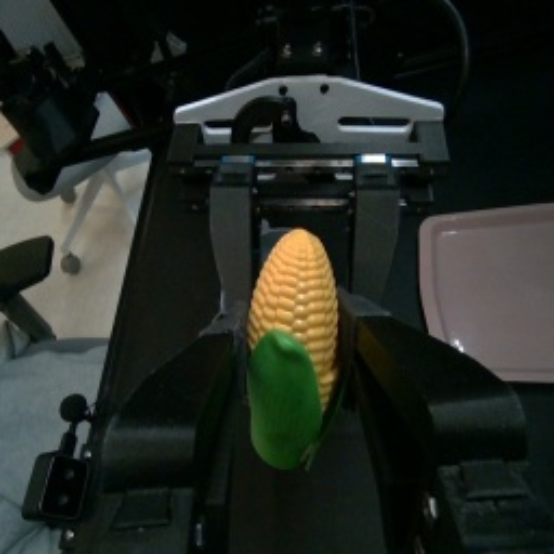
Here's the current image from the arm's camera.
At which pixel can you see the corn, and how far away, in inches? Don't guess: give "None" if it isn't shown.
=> (293, 325), 4.8 inches
